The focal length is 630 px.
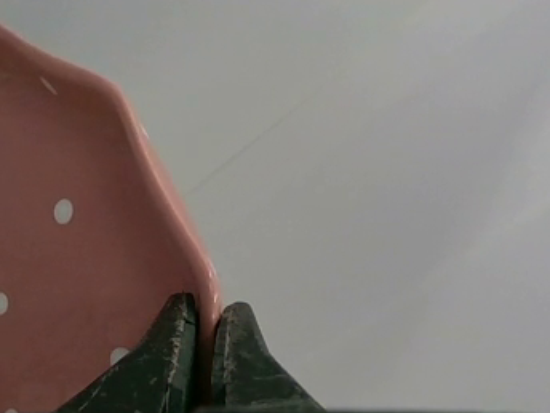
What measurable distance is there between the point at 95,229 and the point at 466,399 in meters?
0.62

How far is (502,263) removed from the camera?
0.69 meters

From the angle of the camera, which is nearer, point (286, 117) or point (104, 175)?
point (104, 175)

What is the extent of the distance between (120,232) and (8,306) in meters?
0.05

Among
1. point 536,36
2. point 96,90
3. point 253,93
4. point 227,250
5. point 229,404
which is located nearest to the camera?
point 229,404

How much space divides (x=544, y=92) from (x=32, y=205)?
0.62 meters

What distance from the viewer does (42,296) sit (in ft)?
0.58

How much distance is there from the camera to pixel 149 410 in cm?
7.8

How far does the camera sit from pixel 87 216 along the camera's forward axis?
173 millimetres

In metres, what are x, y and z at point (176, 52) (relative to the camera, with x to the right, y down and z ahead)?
(-0.075, -0.116, 0.478)

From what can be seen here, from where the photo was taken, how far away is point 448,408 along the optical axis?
2.303ft

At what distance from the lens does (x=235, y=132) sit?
0.70 meters

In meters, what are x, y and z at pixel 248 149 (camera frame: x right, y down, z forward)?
(-0.033, -0.067, 0.754)

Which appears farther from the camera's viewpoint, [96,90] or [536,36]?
[536,36]

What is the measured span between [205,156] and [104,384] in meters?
0.62

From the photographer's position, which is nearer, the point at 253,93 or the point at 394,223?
the point at 253,93

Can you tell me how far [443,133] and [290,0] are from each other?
26.7 centimetres

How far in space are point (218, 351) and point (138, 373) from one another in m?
0.02

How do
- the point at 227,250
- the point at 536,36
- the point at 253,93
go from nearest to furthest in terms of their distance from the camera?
the point at 253,93
the point at 536,36
the point at 227,250

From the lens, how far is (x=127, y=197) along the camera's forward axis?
0.552ft

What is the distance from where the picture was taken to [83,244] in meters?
0.17

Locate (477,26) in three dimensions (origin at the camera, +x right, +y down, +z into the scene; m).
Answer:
(0.215, -0.192, 0.695)

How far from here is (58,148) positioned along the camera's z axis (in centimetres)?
17.8
